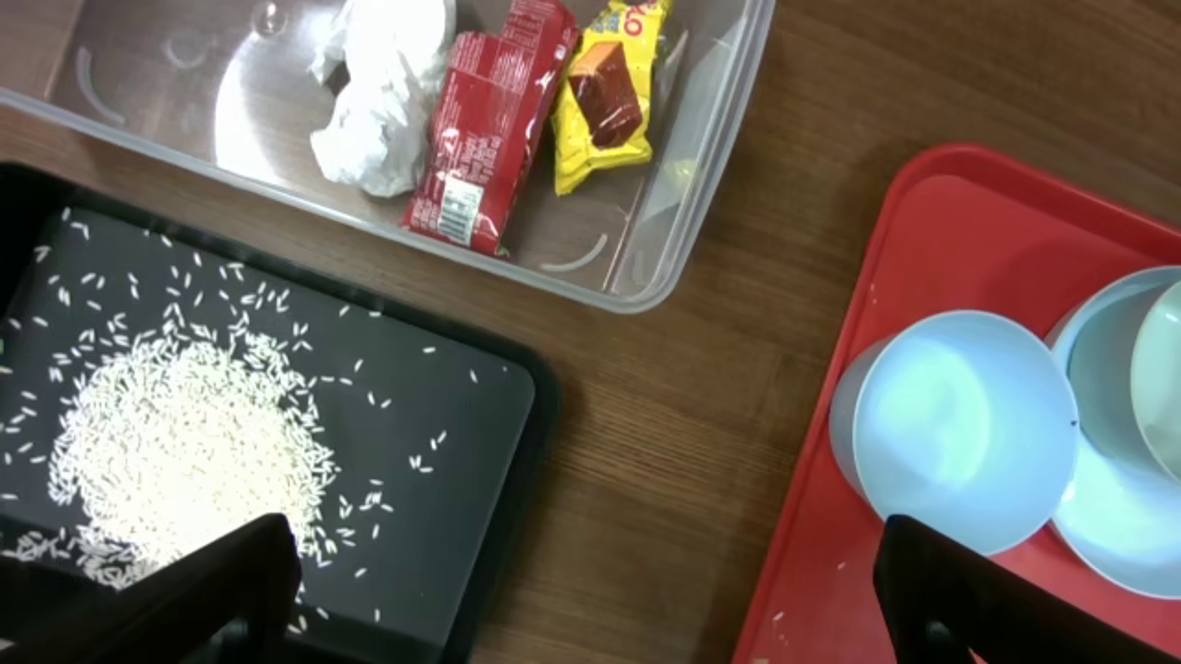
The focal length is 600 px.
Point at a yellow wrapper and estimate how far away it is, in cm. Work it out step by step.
Position in the image: (604, 94)
Endpoints: (561, 90), (651, 102)
Span in pixels = √((651 − 561)² + (102 − 90)²) = 91 px
Actual span ≈ 4.2 cm
Depth = focal length × actual span / span in pixels = 600 × 4.2 / 91 = 27.7 cm
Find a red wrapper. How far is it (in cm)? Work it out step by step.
Position in the image: (506, 67)
Endpoints: (440, 99), (540, 136)
Span in pixels = √((540 − 440)² + (136 − 99)²) = 107 px
Actual span ≈ 4.6 cm
Depth = focal length × actual span / span in pixels = 600 × 4.6 / 107 = 25.8 cm
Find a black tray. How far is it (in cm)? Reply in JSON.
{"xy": [436, 556], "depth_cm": 29.8}
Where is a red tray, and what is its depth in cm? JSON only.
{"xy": [1002, 242], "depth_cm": 34.1}
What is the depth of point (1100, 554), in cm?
33.5
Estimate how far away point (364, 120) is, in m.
0.246
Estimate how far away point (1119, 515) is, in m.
0.342
